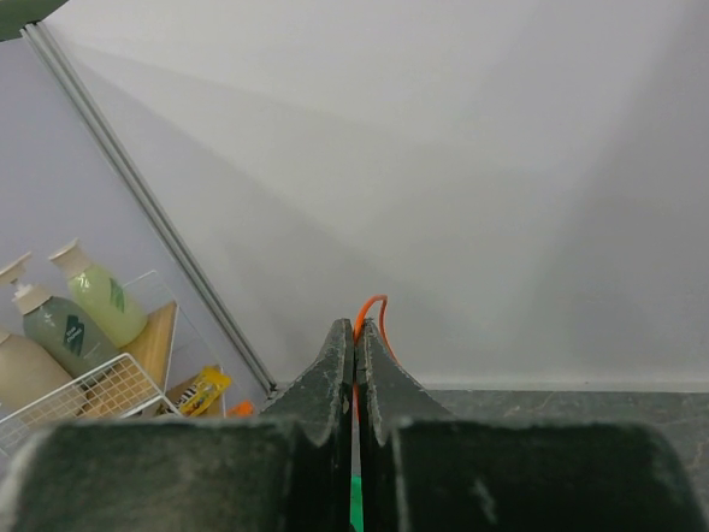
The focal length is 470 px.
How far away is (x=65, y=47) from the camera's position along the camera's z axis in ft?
2.947

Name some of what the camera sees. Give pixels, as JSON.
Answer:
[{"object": "cable", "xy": [366, 308]}]

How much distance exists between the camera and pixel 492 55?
0.629 m

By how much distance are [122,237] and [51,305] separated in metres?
0.303

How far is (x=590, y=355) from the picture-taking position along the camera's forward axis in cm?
83.8

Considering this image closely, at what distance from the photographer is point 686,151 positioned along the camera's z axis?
23.79 inches

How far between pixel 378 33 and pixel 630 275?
529 millimetres

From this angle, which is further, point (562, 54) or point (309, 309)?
point (309, 309)

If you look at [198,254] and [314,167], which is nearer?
[314,167]

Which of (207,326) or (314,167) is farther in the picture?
(207,326)

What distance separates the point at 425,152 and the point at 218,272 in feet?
1.949

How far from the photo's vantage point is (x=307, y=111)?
2.565 feet

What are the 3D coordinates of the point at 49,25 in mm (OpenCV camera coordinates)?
(-566, -446, 883)

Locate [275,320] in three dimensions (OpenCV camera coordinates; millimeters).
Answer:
(-189, 131, 1124)

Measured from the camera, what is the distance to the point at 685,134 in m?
0.594

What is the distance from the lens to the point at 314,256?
3.155 feet

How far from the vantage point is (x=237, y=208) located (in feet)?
3.167

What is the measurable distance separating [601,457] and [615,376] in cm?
95.1
